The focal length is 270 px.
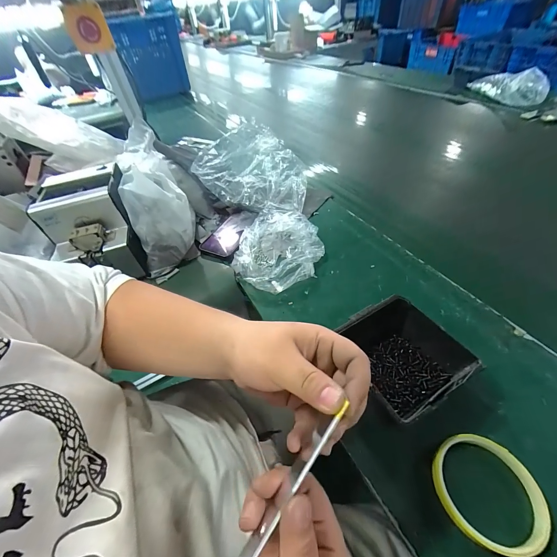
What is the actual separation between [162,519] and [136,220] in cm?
41.6

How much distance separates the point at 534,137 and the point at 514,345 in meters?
0.963

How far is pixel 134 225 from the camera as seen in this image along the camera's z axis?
0.469 meters

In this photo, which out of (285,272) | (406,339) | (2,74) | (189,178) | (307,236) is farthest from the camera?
(2,74)

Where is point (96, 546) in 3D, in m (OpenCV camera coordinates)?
(-0.115, 0.169, 0.169)

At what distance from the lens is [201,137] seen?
39.07 inches

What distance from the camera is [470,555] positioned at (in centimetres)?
23.3

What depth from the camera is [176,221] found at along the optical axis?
498mm

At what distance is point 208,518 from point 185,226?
42.6 centimetres

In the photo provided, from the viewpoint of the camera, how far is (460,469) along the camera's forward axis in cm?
27.1

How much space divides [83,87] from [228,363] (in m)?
2.310

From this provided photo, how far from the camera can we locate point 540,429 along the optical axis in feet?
0.946

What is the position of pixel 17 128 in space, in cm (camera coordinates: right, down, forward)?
(-52.6, -30.3, 53.8)

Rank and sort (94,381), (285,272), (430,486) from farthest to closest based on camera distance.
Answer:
1. (285,272)
2. (430,486)
3. (94,381)

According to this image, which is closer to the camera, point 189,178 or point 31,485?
point 31,485

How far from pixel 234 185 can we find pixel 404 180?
4.524 feet

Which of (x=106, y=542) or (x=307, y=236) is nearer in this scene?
(x=106, y=542)

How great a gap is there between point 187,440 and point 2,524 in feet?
0.587

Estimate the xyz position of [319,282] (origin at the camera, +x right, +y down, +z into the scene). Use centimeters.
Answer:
(7.1, 0.6, 46.5)

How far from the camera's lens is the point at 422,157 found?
1467 millimetres

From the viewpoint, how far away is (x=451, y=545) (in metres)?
0.237

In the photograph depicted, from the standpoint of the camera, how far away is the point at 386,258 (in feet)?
1.570

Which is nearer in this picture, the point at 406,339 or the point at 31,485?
the point at 31,485
